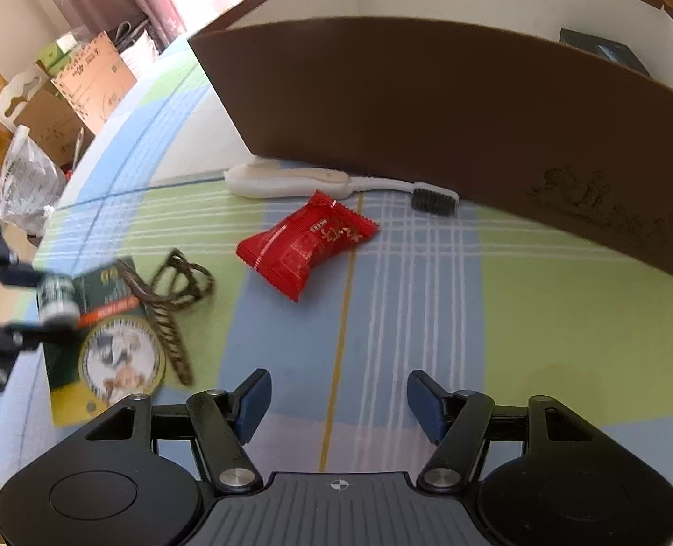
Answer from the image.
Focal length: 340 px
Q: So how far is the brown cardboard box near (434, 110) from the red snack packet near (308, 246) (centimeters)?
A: 10.2
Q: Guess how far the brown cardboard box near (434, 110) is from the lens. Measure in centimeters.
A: 16.1
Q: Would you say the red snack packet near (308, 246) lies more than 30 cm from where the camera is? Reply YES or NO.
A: NO
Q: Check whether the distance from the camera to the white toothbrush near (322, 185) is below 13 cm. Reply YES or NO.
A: NO
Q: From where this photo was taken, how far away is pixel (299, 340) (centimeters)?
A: 19.4
